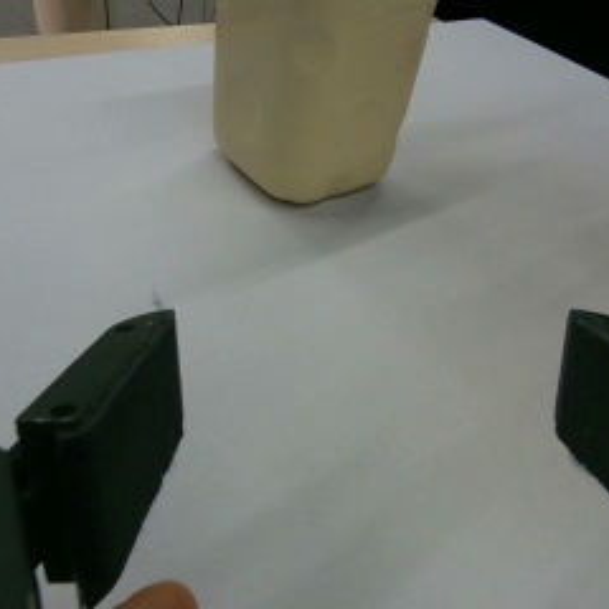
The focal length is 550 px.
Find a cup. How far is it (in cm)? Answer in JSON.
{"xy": [320, 87], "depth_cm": 24.1}
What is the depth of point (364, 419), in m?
0.207
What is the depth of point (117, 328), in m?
0.090
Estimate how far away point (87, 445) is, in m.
0.065
